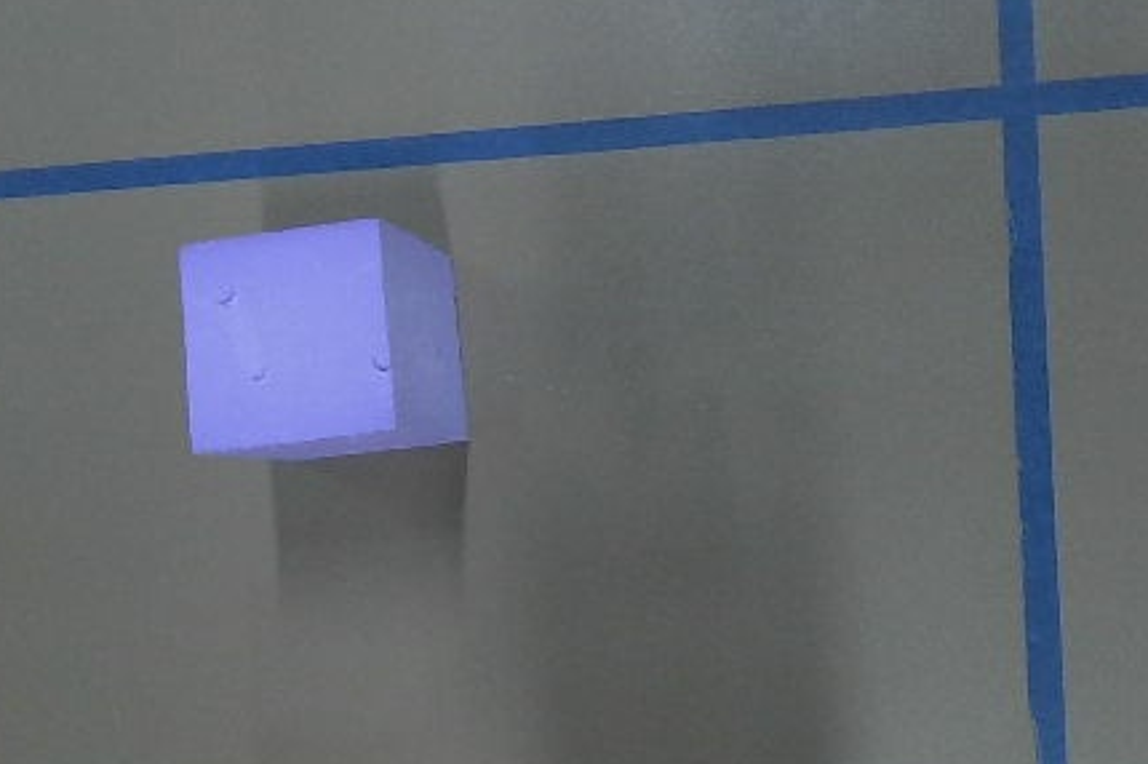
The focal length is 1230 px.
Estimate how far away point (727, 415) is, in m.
0.38
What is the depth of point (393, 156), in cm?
40.6
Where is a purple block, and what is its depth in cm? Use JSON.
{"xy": [321, 351], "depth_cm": 34.1}
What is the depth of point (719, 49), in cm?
38.9
